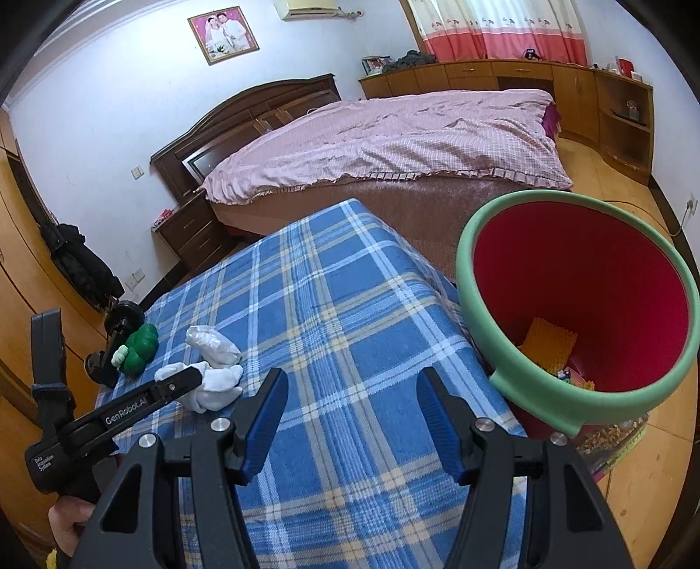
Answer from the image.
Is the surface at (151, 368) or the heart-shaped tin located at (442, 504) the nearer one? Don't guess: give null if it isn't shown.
null
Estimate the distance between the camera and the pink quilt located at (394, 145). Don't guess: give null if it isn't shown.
68.7 centimetres.
